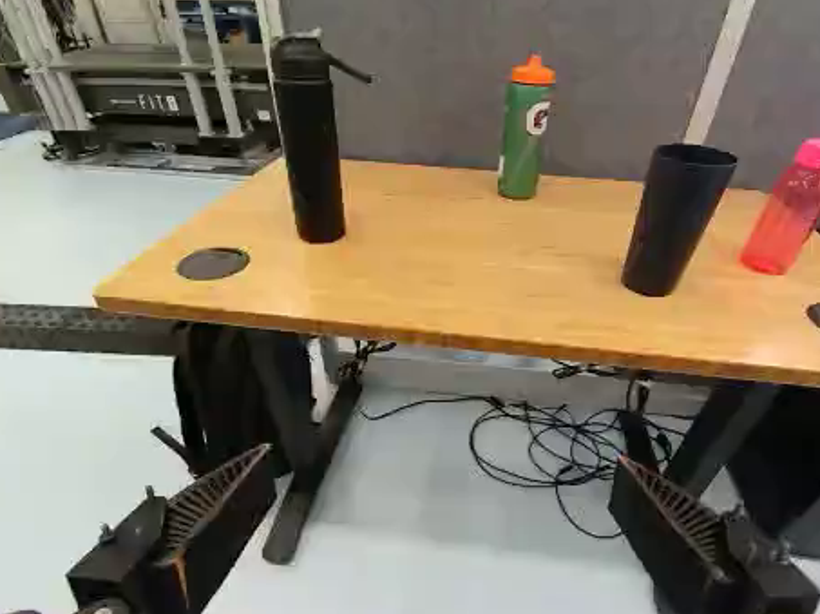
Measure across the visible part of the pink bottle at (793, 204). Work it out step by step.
Physical span ≈ 7.0 cm
Edges: (773, 188), (815, 222)
Span in the image = √((815 - 773)² + (222 - 188)²) = 54 px
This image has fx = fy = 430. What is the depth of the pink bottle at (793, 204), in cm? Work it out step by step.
Distance = focal length × physical span / span in the image = 430 × 7.0 / 54 = 55.7 cm
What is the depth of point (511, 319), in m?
0.51
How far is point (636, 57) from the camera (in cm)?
79.9
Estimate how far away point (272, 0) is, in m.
0.78
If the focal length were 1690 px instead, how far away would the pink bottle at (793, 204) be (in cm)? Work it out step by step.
Distance = focal length × physical span / span in the image = 1690 × 7.0 / 54 = 219.1 cm
